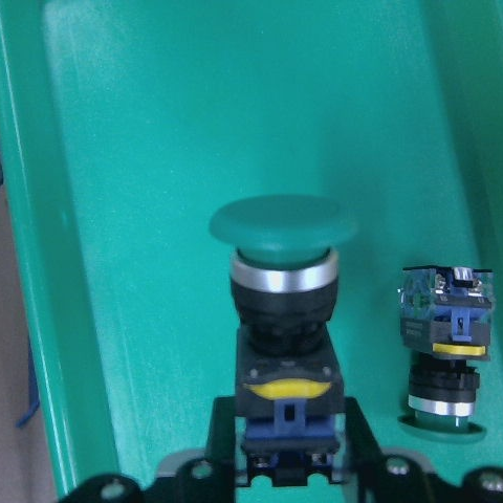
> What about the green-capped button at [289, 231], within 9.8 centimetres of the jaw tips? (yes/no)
yes
